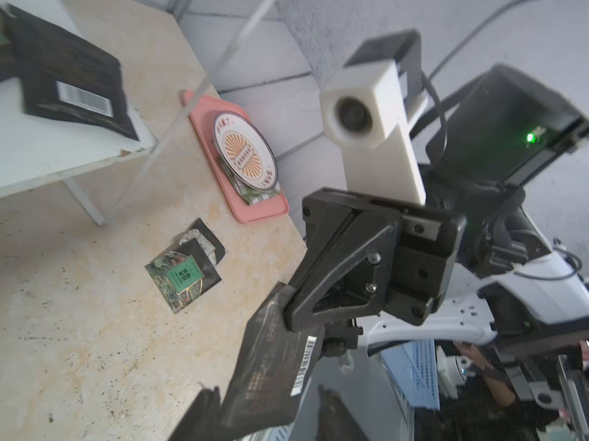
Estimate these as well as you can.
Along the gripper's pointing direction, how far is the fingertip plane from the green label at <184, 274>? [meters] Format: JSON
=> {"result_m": 0.275}
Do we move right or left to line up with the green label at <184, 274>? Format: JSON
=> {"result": "left"}
